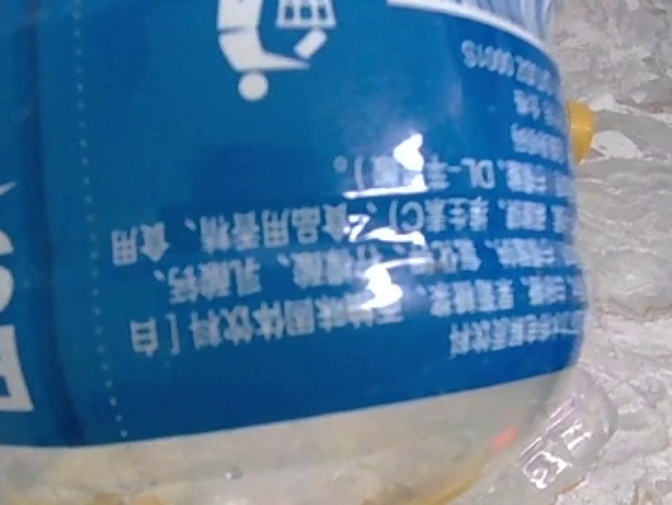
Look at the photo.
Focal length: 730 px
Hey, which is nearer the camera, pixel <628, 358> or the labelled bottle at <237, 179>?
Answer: the labelled bottle at <237, 179>
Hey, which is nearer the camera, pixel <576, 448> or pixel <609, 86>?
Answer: pixel <576, 448>
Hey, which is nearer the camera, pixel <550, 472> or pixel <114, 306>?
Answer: pixel <114, 306>
